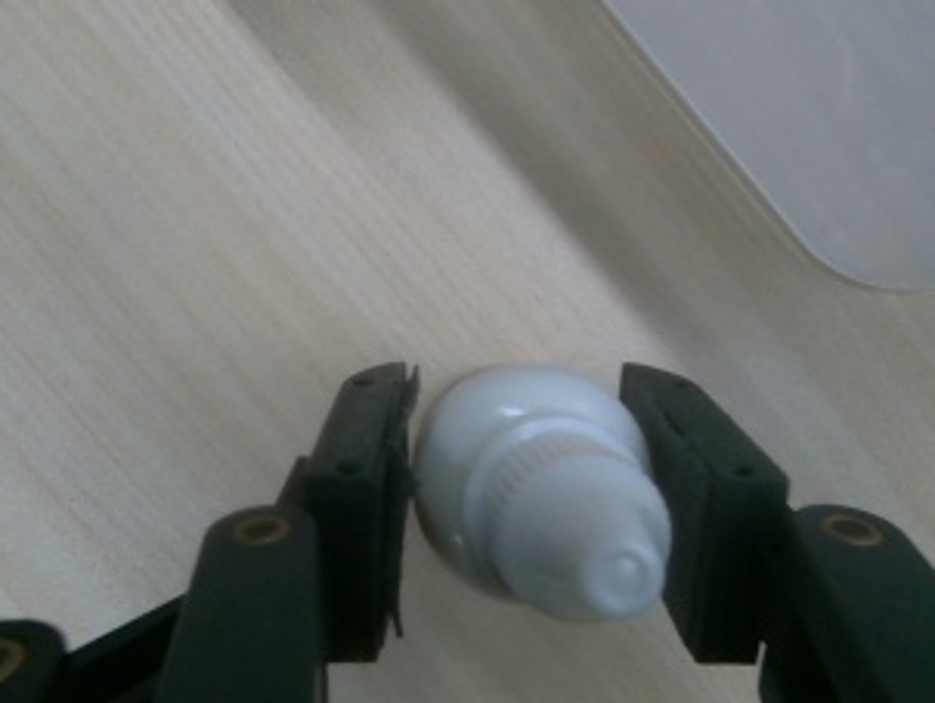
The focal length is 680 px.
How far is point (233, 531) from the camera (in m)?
0.069
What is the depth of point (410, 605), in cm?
13.2
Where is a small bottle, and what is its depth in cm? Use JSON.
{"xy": [540, 509], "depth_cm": 7.3}
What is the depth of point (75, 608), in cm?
12.8
